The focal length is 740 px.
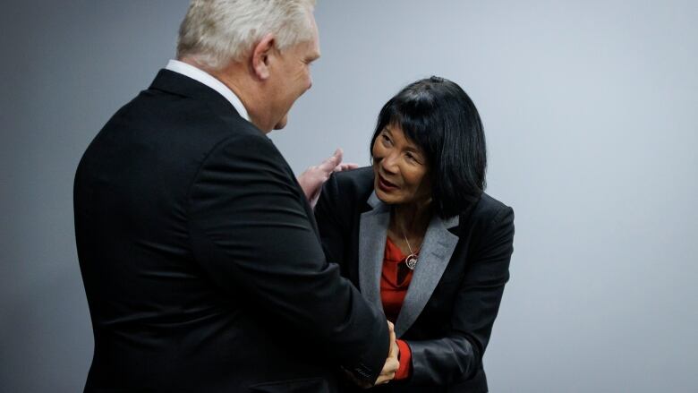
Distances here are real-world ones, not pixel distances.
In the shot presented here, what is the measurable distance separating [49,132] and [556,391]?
6.66 feet

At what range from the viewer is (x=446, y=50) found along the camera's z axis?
2.48 metres

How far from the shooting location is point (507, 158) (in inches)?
98.7

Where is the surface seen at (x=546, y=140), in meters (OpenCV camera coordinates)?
(0.67, -0.19, 2.49)

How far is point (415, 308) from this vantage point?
1642 millimetres

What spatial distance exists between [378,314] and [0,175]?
77.7 inches

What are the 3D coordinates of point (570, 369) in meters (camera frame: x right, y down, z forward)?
(0.78, 0.61, 2.60)

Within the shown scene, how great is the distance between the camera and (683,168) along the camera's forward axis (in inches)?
97.3

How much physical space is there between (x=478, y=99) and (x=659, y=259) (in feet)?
2.71

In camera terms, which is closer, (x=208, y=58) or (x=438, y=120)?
(x=208, y=58)

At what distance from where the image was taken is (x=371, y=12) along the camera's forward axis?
8.18 feet

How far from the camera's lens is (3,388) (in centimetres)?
278

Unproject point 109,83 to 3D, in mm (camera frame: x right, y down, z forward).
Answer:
(-851, -401, 2617)

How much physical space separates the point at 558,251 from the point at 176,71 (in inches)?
69.7

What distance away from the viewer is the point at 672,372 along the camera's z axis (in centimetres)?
258

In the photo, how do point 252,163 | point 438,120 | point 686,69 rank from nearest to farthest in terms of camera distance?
point 252,163 → point 438,120 → point 686,69

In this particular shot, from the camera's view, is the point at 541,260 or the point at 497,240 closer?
the point at 497,240

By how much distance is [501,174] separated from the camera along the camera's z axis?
252cm

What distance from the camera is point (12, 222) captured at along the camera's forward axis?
2.68m

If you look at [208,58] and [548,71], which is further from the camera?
[548,71]

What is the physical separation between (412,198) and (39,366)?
183 cm

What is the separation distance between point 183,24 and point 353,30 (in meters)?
1.43

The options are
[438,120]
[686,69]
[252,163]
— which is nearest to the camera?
[252,163]
